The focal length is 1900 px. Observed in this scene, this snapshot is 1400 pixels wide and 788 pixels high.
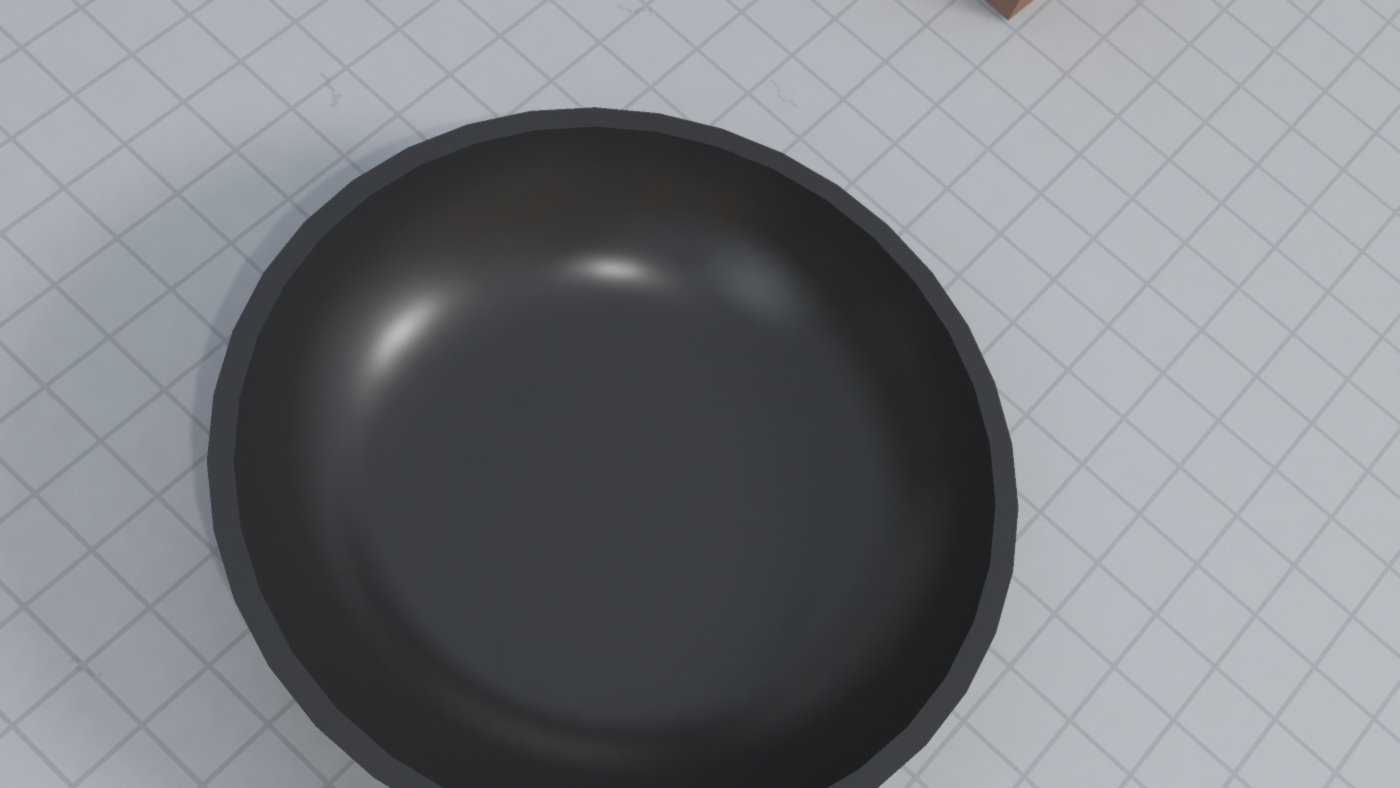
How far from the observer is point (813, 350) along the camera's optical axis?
0.256 meters

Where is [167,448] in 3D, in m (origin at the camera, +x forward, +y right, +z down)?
(0.241, -0.068, 0.007)

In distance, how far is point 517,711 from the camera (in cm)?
23.0

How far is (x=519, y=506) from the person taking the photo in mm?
242

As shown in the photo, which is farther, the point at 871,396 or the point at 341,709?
the point at 871,396

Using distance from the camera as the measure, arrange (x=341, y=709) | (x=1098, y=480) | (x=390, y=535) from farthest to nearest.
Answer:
(x=1098, y=480) > (x=390, y=535) > (x=341, y=709)

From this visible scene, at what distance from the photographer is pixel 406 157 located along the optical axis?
24.0 cm

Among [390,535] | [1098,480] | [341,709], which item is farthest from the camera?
[1098,480]

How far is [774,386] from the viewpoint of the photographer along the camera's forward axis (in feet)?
0.840

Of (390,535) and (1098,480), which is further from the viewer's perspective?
(1098,480)

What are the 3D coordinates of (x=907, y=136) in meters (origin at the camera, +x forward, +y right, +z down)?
(0.284, 0.031, -0.039)

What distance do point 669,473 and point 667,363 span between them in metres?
0.016

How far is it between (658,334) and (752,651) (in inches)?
1.80

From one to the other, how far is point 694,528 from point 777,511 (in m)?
0.012

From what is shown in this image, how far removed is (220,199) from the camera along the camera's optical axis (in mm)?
257

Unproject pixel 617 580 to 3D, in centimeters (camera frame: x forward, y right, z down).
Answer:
(24.1, -1.0, 2.4)

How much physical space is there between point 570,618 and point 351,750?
0.039 meters

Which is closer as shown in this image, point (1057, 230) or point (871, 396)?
point (871, 396)

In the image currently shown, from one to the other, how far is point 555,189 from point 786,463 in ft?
0.156

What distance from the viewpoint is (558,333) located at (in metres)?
0.254

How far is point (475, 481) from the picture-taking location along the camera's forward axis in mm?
243

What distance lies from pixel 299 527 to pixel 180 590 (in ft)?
0.061

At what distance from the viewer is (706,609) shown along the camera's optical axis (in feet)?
0.792
